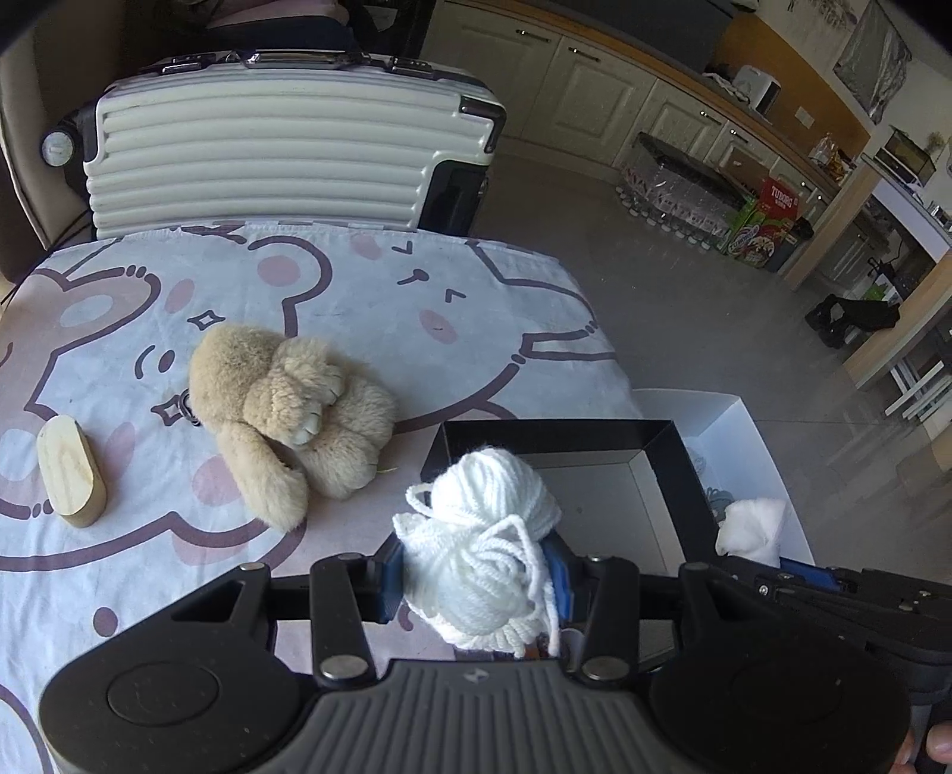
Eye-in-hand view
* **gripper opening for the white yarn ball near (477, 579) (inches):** 1.6
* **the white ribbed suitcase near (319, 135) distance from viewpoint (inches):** 14.2
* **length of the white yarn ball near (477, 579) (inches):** 2.5
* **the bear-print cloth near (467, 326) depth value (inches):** 17.0
